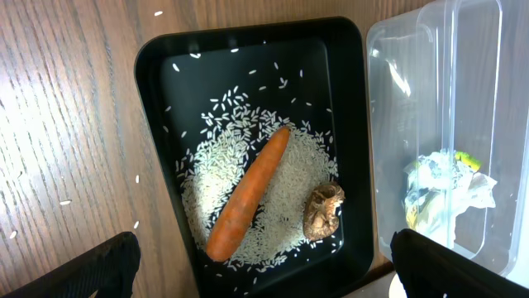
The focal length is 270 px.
Query: Is the carrot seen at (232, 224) less than 14in from the gripper's fingertips? Return a boolean.
Result: True
Query: From the wrist camera view, how far is the black tray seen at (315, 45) from the fingertips in inches? No need to be exact.
Result: roughly 8in
